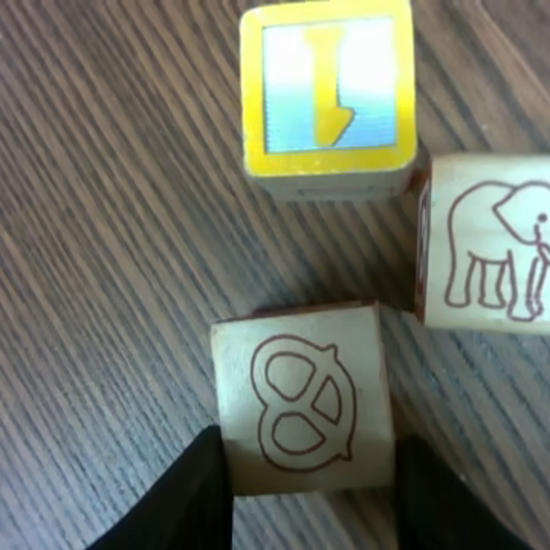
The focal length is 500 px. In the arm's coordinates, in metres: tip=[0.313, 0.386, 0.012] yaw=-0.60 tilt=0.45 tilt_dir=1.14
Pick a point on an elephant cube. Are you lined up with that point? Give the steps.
Elephant cube: pixel (518, 213)
Spot straight below the gripper: (324, 455)
Gap right in the image: about 0.032 m
Gap up in the image: about 0.045 m
Image right, in the arm's axes = (cos(yaw), sin(yaw)) = (cos(-0.60), sin(-0.60)) = (0.825, -0.565)
Image up, in the arm's axes = (-sin(yaw), cos(yaw)) = (0.565, 0.825)
Move = gap right * image right + gap up * image up = 0.032 * (0.825, -0.565) + 0.045 * (0.565, 0.825) = (0.052, 0.019) m
Target = tip + move = (0.313, 0.386) + (0.052, 0.019) = (0.365, 0.405) m
Distance to move = sqrt(0.052^2 + 0.019^2) = 0.055 m
Lined up (within 0.02 m)? 0.055 >= 0.02, so no
